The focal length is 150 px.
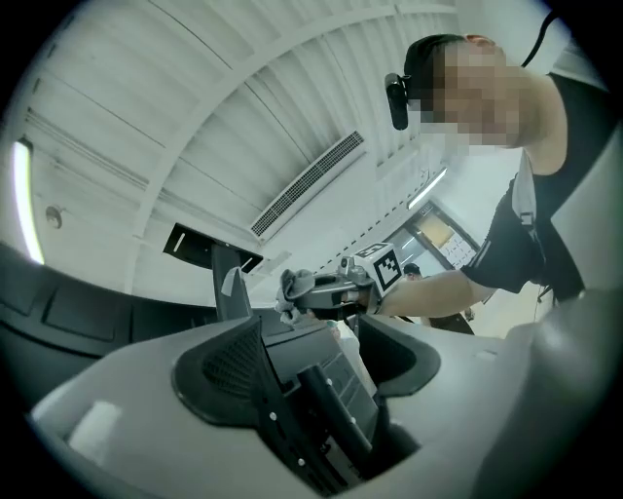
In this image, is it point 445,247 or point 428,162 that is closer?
point 428,162

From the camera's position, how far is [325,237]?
270.7 centimetres

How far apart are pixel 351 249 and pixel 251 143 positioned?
3.073 meters

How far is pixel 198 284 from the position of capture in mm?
1760

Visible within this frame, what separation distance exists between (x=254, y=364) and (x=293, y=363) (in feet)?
1.202

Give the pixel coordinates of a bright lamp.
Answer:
[27, 200]

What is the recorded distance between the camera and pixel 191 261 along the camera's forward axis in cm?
32.9

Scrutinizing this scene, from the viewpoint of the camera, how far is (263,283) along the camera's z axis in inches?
99.55

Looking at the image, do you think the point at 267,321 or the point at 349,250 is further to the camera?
the point at 349,250

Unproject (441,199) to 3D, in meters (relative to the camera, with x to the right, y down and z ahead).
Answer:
(3.271, -1.177, 2.863)

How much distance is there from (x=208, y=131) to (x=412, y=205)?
3.007 metres

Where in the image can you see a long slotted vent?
(306, 185)

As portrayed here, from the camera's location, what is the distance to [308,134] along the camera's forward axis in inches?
46.58

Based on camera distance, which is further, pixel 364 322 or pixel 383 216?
pixel 383 216

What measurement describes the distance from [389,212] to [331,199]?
2398 mm

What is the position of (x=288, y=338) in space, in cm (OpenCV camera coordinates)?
(-6.7, 28.9, 41.5)

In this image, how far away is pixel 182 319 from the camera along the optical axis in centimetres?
23.1

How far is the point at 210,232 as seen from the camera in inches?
57.11

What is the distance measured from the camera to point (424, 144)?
159.6 cm
